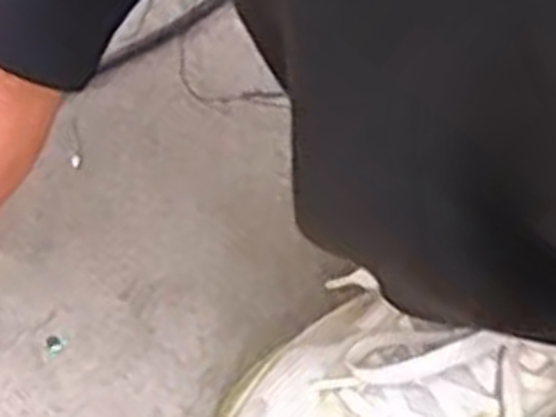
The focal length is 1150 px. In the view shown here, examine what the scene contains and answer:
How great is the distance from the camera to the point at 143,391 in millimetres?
528

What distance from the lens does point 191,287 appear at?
22.10 inches

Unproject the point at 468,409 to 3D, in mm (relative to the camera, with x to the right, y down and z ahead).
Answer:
(71, 76, 470)

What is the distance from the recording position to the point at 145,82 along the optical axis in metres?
0.623

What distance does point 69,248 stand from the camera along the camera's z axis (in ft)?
1.828

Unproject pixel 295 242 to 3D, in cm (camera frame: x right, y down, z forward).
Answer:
(0.8, 1.7, 58.3)

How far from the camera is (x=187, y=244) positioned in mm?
574

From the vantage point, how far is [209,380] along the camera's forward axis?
539mm

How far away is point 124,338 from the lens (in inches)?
21.25

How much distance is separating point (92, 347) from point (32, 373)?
0.031m

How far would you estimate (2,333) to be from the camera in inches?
20.61

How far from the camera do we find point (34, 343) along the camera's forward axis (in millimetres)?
526

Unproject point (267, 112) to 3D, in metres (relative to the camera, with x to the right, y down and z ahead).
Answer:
(-0.006, -0.052, 0.629)
